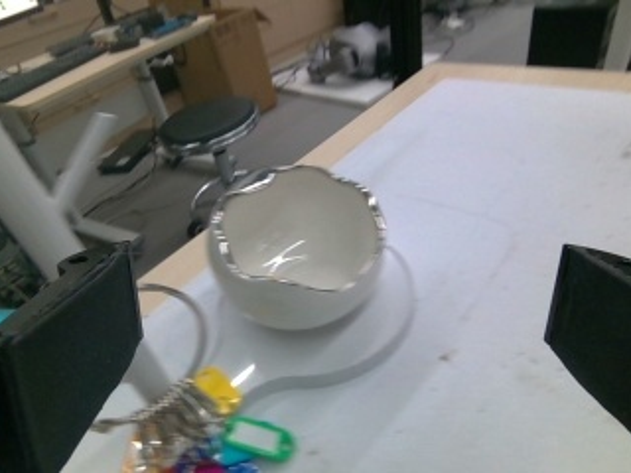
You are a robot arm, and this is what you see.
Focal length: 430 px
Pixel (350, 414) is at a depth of 29.1 centimeters.
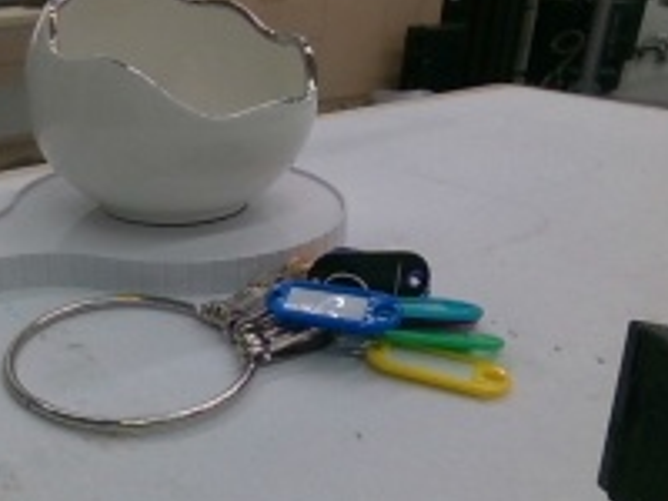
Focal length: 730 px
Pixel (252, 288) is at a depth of 29.2 centimeters.
